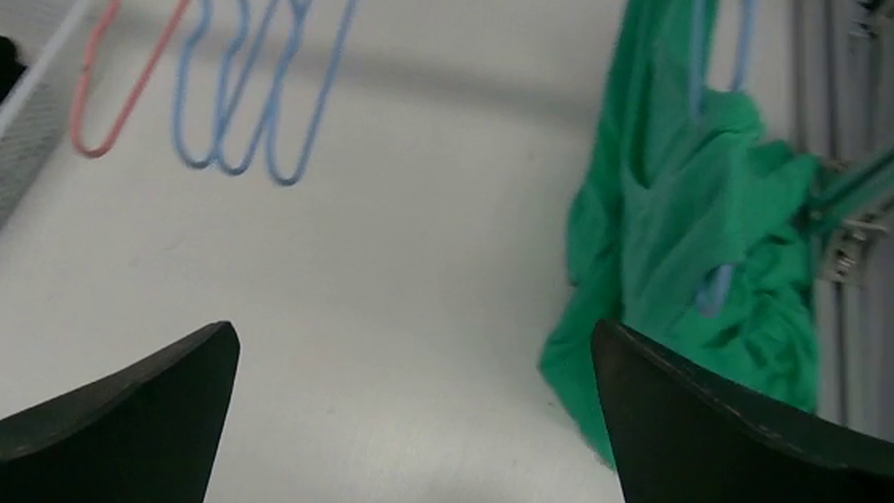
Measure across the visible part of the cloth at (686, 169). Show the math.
True span ≈ 20.1 cm
Edge pixels: (589, 169), (816, 169)
Span in the image = 816 - 589 = 227 px
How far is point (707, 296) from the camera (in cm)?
23.3
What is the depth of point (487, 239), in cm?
59.3
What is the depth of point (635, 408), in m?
0.123
